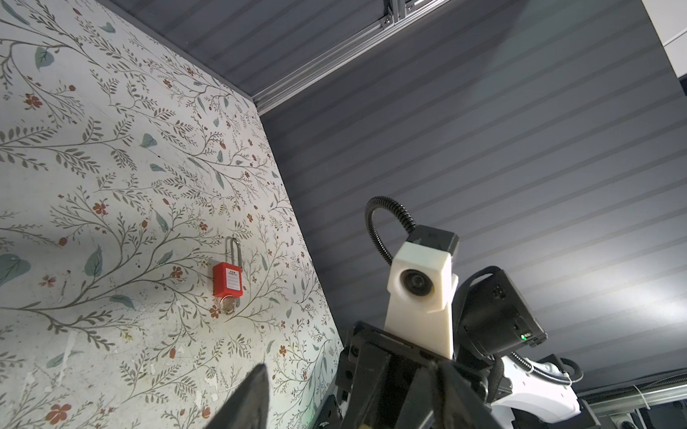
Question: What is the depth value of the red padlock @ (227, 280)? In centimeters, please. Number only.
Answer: 40.6

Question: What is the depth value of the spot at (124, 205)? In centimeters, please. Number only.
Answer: 33.1

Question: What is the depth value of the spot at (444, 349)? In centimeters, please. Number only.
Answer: 17.9

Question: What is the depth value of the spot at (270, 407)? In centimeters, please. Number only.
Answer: 41.7

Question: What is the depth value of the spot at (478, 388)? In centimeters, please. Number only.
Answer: 16.8

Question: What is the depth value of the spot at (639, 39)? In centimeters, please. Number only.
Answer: 59.8

